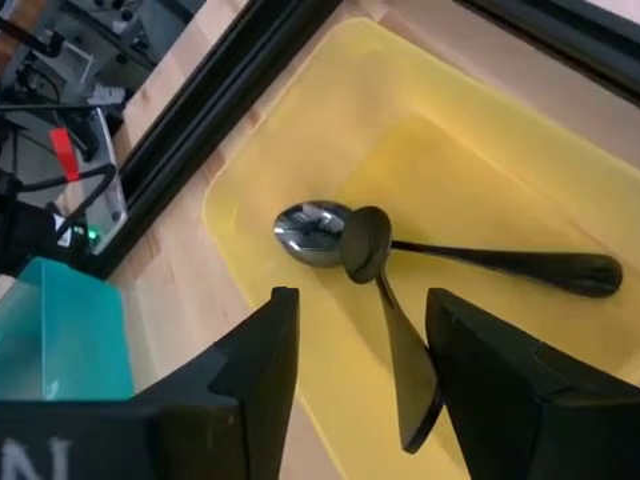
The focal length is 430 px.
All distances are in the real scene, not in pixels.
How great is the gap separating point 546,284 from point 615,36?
0.107m

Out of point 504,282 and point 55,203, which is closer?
point 504,282

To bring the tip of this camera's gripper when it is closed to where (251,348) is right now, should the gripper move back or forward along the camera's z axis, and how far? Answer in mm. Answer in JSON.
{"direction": "back", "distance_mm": 36}

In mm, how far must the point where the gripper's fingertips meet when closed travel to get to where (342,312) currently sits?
128

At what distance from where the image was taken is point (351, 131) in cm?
25.2

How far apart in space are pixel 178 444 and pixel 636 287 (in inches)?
7.02

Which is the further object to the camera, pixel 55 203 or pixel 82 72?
pixel 82 72

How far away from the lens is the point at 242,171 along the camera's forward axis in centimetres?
23.5

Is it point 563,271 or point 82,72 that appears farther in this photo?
point 82,72

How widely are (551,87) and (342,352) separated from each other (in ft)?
0.541

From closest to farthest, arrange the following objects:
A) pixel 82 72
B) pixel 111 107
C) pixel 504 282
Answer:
pixel 504 282 < pixel 111 107 < pixel 82 72

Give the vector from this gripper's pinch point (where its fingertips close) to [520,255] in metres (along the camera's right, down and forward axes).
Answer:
(0.072, -0.011, 0.074)

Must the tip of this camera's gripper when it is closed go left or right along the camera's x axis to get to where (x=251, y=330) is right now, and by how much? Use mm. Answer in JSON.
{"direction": "left", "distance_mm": 26}

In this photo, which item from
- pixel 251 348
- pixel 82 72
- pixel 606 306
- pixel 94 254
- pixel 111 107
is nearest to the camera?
pixel 251 348

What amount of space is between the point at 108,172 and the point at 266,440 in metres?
0.387

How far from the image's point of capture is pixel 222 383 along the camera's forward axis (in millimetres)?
62

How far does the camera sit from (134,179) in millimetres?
398

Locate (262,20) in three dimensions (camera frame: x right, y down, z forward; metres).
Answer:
(-0.046, -0.177, 0.348)

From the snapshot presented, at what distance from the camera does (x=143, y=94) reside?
18.78 inches

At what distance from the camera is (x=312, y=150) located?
0.816 ft

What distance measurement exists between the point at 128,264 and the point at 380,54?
0.289 meters

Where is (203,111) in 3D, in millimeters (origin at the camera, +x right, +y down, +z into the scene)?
(-95, -105, 356)

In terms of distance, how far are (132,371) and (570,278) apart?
1.010ft

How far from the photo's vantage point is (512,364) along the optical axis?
0.069m

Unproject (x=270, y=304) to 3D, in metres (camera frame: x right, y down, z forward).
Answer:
(-0.011, 0.014, 0.094)

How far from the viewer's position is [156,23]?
2543 mm

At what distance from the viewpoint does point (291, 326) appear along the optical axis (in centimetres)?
8.7
